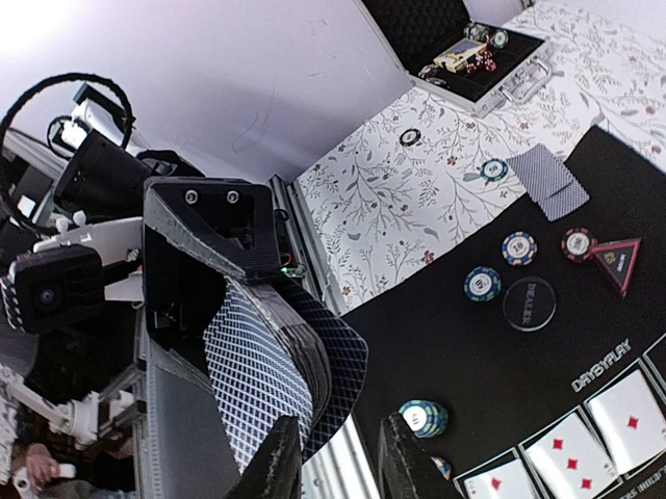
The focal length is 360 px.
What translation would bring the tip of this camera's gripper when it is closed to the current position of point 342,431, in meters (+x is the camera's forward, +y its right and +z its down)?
(0.308, 0.009, 0.177)

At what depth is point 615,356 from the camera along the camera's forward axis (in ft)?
0.860

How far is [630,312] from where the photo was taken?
27.0 centimetres

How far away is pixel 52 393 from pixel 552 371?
3.244 meters

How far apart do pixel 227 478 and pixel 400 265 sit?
428mm

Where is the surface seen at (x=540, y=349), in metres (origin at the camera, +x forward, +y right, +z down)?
(0.316, 0.214, 0.106)

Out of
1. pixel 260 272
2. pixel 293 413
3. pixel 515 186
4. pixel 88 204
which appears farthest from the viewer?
pixel 515 186

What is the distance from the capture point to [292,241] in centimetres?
63.2

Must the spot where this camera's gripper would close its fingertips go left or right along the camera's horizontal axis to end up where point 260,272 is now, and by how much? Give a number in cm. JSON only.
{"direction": "left", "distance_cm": 2.7}

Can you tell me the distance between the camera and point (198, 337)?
18.4 cm

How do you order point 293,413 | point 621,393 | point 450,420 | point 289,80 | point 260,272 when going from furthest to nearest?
point 289,80 > point 450,420 > point 621,393 > point 260,272 > point 293,413

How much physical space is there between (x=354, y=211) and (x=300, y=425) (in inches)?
19.68

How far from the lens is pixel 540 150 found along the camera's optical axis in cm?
41.9

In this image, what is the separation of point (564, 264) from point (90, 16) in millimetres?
815

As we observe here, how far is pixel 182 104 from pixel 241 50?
157 millimetres

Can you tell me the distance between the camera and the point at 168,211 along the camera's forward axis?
5.52 inches

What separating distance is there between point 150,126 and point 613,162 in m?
0.776

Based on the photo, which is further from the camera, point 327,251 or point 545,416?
point 327,251

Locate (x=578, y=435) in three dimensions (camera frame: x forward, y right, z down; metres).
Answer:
(0.249, 0.231, 0.178)

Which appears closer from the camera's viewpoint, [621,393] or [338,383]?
[338,383]

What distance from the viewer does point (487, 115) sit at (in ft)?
1.665

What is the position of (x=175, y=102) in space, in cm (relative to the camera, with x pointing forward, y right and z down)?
(60.4, -31.0, -28.3)

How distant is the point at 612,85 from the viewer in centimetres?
38.4

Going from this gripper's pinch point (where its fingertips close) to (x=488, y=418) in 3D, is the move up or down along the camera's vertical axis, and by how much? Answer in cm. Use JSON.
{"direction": "down", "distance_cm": 12.4}

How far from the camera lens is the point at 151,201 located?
0.485 feet

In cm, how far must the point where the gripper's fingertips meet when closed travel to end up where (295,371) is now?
2.1
